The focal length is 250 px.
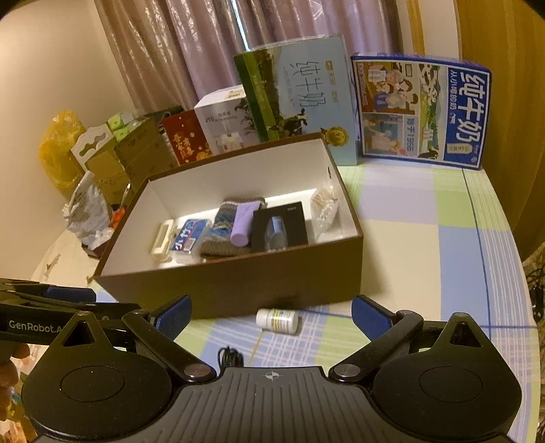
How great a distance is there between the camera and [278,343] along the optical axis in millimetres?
298

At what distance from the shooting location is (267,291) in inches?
11.57

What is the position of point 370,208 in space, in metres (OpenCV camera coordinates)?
(0.170, -0.047, 0.419)

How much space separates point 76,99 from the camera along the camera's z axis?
3.791 feet

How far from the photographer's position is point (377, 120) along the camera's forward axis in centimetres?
45.2

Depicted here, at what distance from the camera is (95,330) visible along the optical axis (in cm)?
6.5

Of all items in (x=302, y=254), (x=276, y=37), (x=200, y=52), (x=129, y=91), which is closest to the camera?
(x=302, y=254)

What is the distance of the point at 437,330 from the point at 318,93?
17.82 inches

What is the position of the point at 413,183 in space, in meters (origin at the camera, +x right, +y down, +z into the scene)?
(0.273, -0.101, 0.435)

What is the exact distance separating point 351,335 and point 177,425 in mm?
281

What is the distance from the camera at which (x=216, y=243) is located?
1.333 ft

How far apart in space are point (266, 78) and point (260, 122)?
0.102 meters

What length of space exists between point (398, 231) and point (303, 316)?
0.200 meters

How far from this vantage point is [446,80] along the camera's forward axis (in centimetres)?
32.2

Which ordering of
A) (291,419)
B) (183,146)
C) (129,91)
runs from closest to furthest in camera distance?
(291,419) → (183,146) → (129,91)

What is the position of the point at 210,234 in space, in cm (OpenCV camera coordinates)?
(-10.4, -0.1, 42.2)

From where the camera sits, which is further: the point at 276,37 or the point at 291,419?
the point at 276,37

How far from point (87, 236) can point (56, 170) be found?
0.587 m

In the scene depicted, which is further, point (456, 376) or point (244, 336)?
point (244, 336)

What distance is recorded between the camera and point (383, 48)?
93.7cm

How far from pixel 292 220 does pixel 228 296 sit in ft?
0.482

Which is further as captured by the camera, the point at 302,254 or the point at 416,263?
the point at 416,263

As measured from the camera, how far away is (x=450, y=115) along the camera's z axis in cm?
36.7
